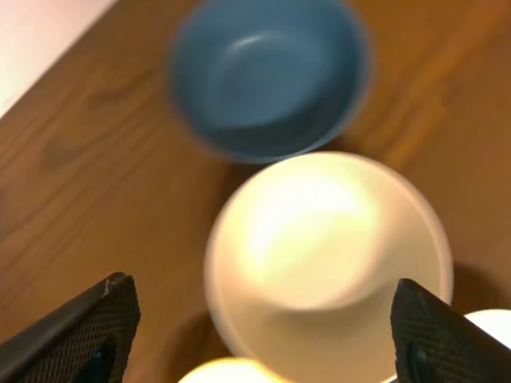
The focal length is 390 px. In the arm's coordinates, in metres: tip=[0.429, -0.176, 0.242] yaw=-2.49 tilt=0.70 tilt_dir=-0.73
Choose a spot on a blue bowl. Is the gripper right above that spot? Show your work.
Blue bowl: pixel (271, 69)
Spot straight below the gripper: (304, 280)
Offset right in the picture ≈ -0.029 m
Offset up in the picture ≈ 0.203 m
Picture right, in the arm's axes = (cos(yaw), sin(yaw)) = (cos(-2.49), sin(-2.49)) = (-0.795, -0.606)
Picture up, in the arm's axes = (-sin(yaw), cos(yaw)) = (0.606, -0.795)
Move = offset right × picture right + offset up × picture up = -0.029 × (-0.795, -0.606) + 0.203 × (0.606, -0.795) = (0.146, -0.144) m
Goal = tip + move = (0.429, -0.176) + (0.146, -0.144) = (0.575, -0.320) m
Length of the move = √(0.146² + (-0.144)²) = 0.205 m
Lined up (within 0.02 m)? 0.205 ≥ 0.02, so no
